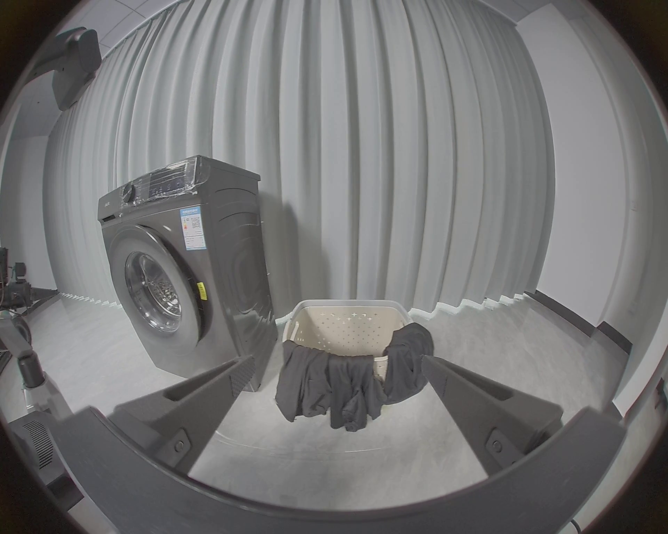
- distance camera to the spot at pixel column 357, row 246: 102.0 centimeters
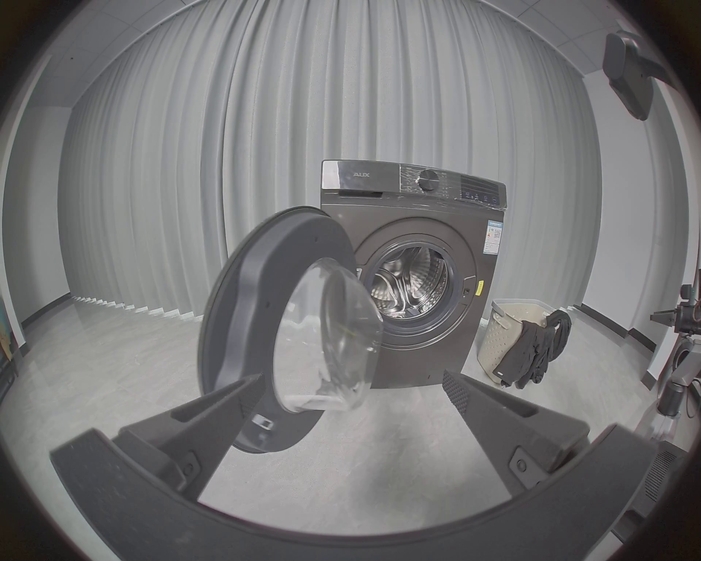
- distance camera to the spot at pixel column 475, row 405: 6.7 centimeters
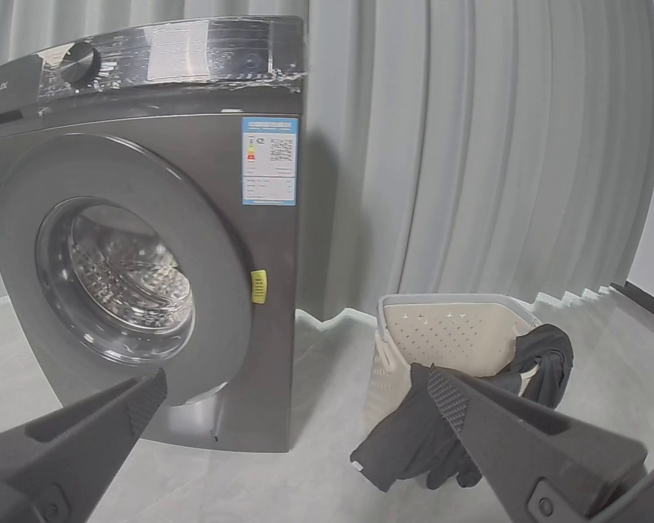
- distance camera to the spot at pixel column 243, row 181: 33.3 centimeters
